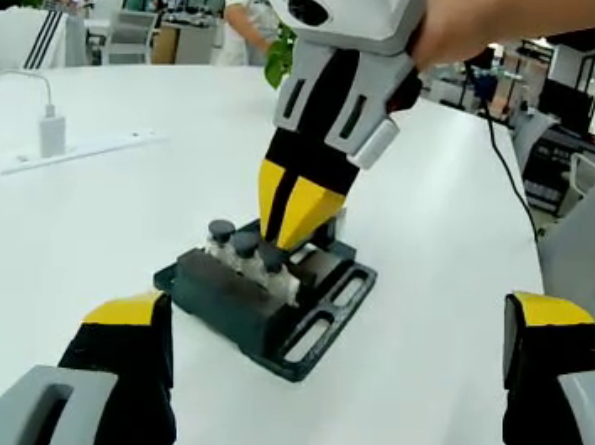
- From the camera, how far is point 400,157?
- I'd say 72.5 cm.
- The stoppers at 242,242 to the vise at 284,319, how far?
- ~5.9 cm
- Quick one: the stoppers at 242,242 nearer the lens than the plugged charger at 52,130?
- Yes.
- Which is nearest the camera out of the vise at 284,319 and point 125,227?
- Going with the vise at 284,319.
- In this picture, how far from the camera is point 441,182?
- Its depth is about 63.3 cm.
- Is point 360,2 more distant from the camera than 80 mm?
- Yes.
